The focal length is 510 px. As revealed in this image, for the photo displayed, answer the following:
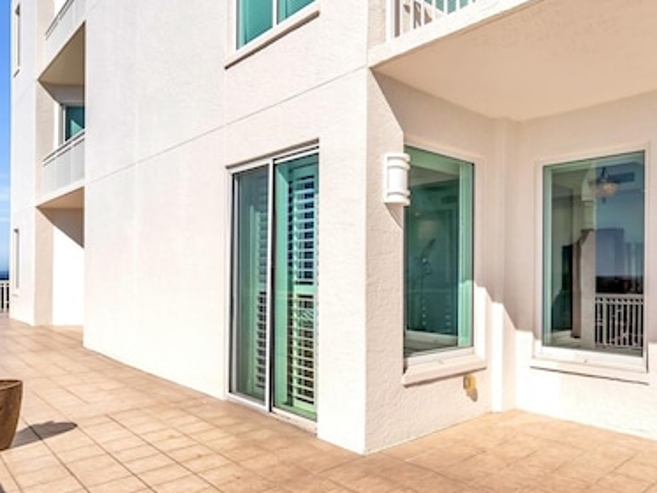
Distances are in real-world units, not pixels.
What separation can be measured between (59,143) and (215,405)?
11750 millimetres

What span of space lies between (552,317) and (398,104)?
2677 millimetres

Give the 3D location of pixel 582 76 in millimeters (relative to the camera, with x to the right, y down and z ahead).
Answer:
(2139, -1434, 4039)

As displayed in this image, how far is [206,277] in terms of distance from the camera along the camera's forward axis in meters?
6.40

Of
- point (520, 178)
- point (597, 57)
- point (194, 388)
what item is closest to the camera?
point (597, 57)

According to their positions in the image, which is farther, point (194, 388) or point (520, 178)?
point (194, 388)

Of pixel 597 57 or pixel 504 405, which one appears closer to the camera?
pixel 597 57

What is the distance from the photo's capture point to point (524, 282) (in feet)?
16.8

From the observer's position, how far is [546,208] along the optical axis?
511cm

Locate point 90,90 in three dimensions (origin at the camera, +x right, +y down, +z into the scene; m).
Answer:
(-4.26, -2.84, 10.49)

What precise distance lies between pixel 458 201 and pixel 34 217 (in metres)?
13.3

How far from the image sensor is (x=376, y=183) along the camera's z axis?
4.20 m

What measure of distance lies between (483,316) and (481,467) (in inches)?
69.2

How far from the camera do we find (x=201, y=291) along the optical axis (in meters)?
6.50

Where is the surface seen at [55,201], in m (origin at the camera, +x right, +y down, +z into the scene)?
(-6.47, -1.04, 13.82)

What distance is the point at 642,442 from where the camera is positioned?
3.91 metres

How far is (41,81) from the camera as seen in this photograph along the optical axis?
14.8 m

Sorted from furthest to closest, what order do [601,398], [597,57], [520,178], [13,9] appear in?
[13,9] > [520,178] > [601,398] > [597,57]

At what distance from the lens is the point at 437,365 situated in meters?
4.61

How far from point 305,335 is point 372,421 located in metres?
1.25

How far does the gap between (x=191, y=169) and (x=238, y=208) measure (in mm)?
1203

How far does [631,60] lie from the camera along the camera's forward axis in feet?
12.0
